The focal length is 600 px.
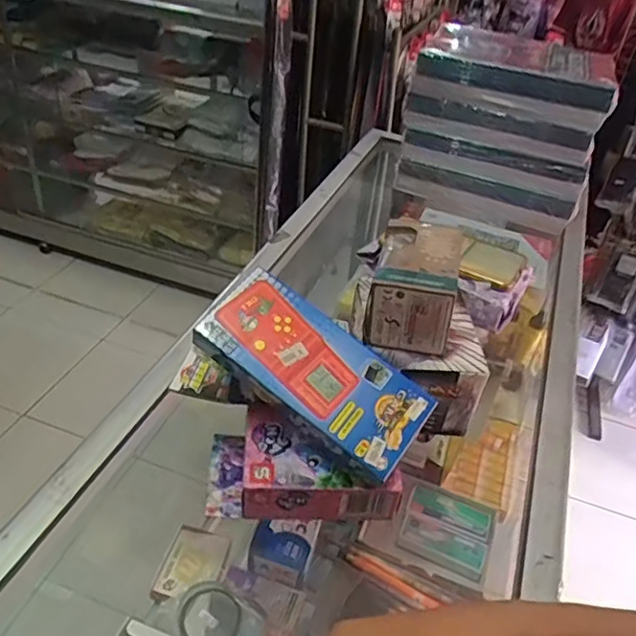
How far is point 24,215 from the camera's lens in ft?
7.58

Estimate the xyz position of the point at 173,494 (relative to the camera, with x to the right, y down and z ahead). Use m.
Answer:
(-0.171, 0.209, 0.708)

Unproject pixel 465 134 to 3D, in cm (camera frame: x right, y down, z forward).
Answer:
(19.8, -24.7, 80.6)

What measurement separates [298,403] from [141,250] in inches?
76.60

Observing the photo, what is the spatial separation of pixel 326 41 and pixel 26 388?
142.5cm

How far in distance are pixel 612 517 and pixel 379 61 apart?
4.602 ft

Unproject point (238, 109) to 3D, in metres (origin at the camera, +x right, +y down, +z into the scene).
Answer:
(-0.253, -0.658, 1.890)

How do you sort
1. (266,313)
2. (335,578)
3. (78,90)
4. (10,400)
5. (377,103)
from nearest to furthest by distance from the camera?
(266,313) < (335,578) < (377,103) < (10,400) < (78,90)

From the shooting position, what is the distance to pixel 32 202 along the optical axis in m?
2.25

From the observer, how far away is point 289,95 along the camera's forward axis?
1.43 metres

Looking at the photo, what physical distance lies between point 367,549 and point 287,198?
3.823 feet

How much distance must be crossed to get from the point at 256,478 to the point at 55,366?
1790 millimetres

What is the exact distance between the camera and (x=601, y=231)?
1.82 metres

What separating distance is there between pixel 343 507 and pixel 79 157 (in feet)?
6.78

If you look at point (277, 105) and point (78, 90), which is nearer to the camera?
point (277, 105)

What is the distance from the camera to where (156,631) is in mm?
558

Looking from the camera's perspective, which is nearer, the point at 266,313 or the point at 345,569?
the point at 266,313

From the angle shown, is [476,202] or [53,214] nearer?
[476,202]

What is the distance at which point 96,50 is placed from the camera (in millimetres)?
2103

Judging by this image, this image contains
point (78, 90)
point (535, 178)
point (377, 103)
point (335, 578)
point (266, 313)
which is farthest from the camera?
point (78, 90)

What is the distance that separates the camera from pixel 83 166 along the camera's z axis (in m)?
2.19

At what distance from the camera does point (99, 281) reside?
7.778 feet

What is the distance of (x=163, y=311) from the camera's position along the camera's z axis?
2.16 meters
